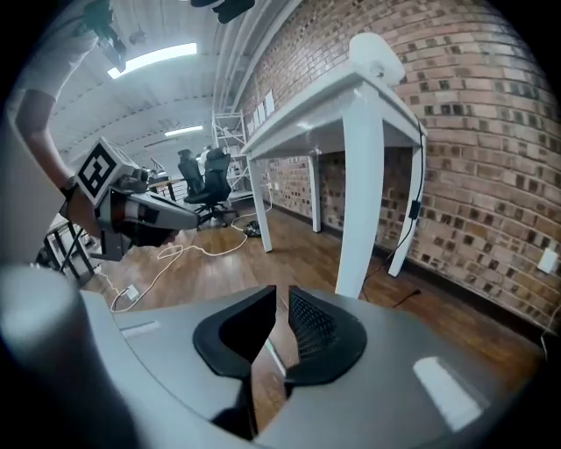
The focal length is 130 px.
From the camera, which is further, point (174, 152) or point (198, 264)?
point (174, 152)

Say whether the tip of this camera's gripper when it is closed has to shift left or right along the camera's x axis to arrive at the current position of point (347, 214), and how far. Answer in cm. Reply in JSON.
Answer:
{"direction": "right", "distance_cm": 13.2}

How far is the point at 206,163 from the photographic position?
6.000 feet

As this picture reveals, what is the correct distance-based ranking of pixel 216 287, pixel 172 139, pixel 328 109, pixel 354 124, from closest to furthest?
pixel 354 124
pixel 328 109
pixel 216 287
pixel 172 139

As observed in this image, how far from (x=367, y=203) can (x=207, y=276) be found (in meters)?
0.980

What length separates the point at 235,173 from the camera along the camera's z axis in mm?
2666

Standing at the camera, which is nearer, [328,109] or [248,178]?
[328,109]

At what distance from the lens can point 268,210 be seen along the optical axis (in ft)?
6.654

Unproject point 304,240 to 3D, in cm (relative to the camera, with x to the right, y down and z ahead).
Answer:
(19.1, 16.6, 110.9)

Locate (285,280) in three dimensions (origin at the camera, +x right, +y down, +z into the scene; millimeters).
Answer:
(18, 343, 731)

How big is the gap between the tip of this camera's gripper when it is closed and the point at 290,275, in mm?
710

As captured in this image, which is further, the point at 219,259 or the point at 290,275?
the point at 219,259

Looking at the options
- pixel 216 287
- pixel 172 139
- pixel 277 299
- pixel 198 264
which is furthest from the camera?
pixel 172 139

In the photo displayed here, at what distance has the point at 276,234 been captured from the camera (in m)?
1.282

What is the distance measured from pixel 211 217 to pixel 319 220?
147.2 centimetres

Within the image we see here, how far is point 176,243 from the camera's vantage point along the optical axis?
4.254ft

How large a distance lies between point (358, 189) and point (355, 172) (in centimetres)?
3.0

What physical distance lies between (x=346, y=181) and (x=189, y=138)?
6.088m

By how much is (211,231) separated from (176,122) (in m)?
4.258

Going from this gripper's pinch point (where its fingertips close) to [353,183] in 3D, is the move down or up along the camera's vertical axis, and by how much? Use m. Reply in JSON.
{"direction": "up", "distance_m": 0.118}

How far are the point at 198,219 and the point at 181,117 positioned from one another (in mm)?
4970

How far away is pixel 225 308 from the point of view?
0.065 m

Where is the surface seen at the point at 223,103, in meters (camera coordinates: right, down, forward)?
(-1.456, -2.961, 2.493)

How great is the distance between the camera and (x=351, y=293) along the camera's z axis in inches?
10.96

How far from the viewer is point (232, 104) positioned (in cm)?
274.3

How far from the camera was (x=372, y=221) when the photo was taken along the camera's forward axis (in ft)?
0.689

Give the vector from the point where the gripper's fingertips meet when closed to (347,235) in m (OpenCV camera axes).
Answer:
(0.139, -0.024, 0.145)
